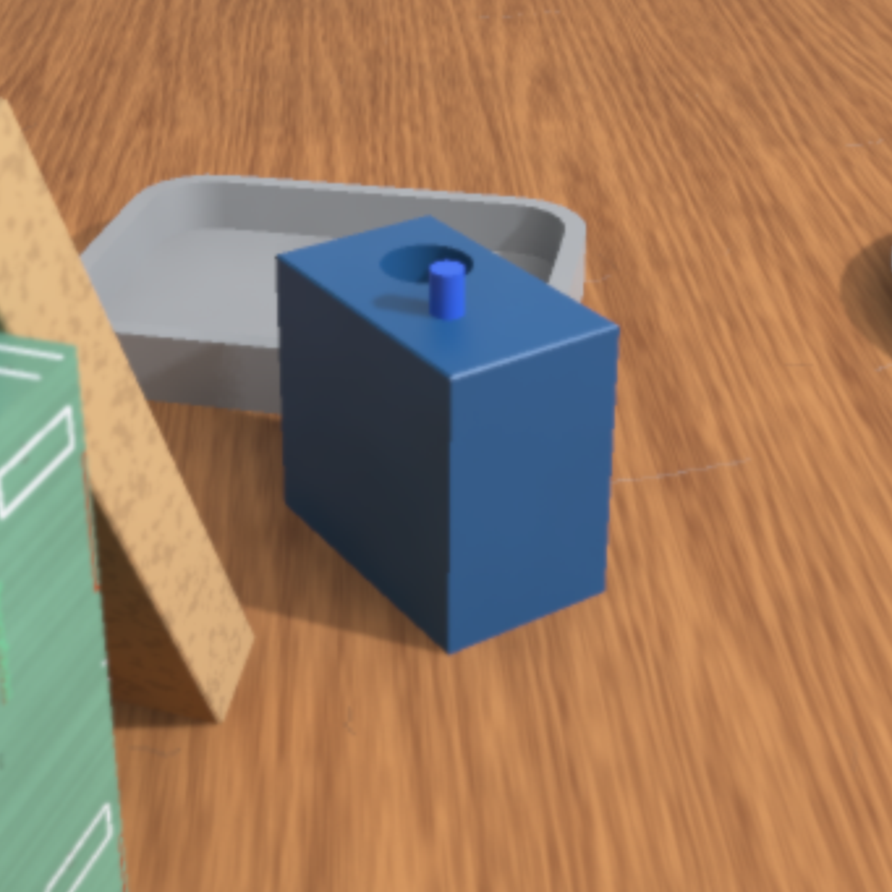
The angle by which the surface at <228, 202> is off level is 90°.
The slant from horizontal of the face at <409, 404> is 90°.
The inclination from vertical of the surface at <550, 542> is 0°.
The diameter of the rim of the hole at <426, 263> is 1.9 cm.
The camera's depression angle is 31°.
